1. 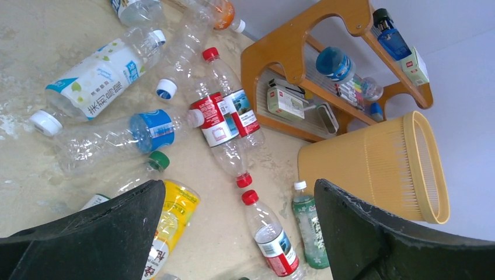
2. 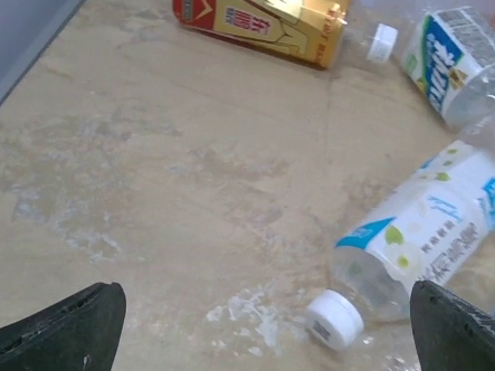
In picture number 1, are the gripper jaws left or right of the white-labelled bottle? Right.
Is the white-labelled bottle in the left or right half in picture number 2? Right.
